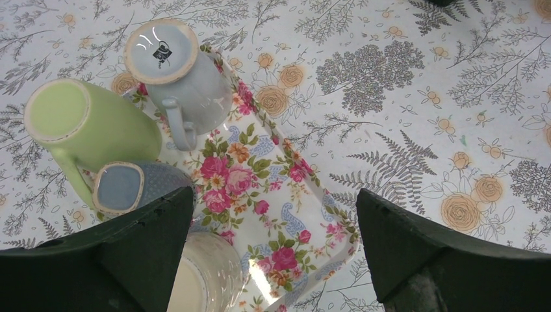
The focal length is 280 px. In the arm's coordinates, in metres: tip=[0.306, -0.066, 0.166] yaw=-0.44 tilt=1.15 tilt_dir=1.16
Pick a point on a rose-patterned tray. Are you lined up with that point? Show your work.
Rose-patterned tray: at (266, 206)
Going straight down, the gripper lands at: (283, 216)
Error right in the image ≈ -0.018 m
Error up in the image ≈ 0.009 m
Image right, in the arm's axes = (cos(yaw), sin(yaw)) = (cos(-0.44), sin(-0.44)) = (0.905, -0.426)
Image up, in the arm's axes = (-sin(yaw), cos(yaw)) = (0.426, 0.905)
Move = error right × image right + error up × image up = -0.018 × (0.905, -0.426) + 0.009 × (0.426, 0.905) = (-0.012, 0.016) m
New position = tip + move = (0.306, -0.066) + (-0.012, 0.016) = (0.294, -0.050) m
Distance to move = √((-0.012)² + 0.016²) = 0.02000 m
Lined up (within 0.02 m)? 0.02000 ≥ 0.02, so no
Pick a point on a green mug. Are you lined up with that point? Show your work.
Green mug: at (86, 125)
Going straight down, the gripper lands at: (283, 216)
Error right in the image ≈ -0.155 m
Error up in the image ≈ 0.063 m
Image right, in the arm's axes = (cos(yaw), sin(yaw)) = (cos(-0.44), sin(-0.44)) = (0.905, -0.426)
Image up, in the arm's axes = (-sin(yaw), cos(yaw)) = (0.426, 0.905)
Move = error right × image right + error up × image up = -0.155 × (0.905, -0.426) + 0.063 × (0.426, 0.905) = (-0.113, 0.123) m
New position = tip + move = (0.306, -0.066) + (-0.113, 0.123) = (0.193, 0.057) m
Distance to move = √((-0.113)² + 0.123²) = 0.167 m
Lined up (within 0.02 m)? 0.167 ≥ 0.02, so no
